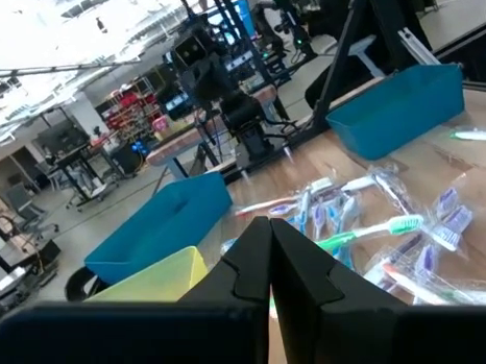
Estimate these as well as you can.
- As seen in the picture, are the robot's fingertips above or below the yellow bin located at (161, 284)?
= above
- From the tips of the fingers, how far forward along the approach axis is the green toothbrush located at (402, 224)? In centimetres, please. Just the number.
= 21.1
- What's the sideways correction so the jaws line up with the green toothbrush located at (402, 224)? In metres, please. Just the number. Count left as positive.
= -0.152
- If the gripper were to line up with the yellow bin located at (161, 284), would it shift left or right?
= left
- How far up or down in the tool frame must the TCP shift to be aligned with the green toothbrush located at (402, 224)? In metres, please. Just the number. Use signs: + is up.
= -0.106
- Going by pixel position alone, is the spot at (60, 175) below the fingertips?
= no
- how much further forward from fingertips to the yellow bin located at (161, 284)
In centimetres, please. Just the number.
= 29.1
